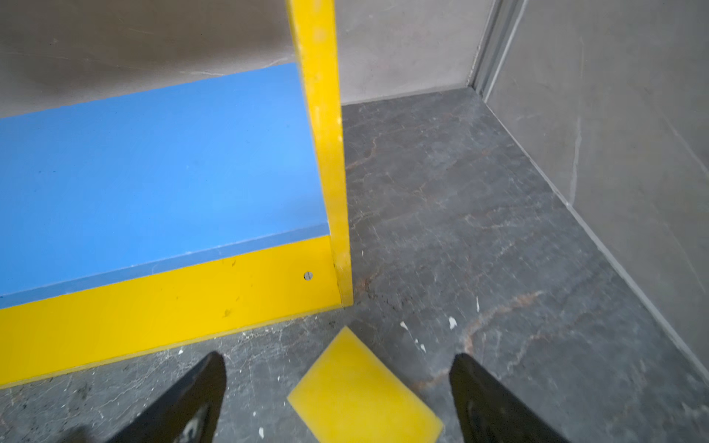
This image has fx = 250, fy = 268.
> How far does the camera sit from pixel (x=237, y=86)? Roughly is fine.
about 24 centimetres
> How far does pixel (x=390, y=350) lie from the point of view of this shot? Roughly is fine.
about 24 centimetres
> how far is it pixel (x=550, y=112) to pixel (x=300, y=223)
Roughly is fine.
about 44 centimetres
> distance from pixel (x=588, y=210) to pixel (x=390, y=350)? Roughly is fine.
about 34 centimetres
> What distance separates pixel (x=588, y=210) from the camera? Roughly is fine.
about 34 centimetres
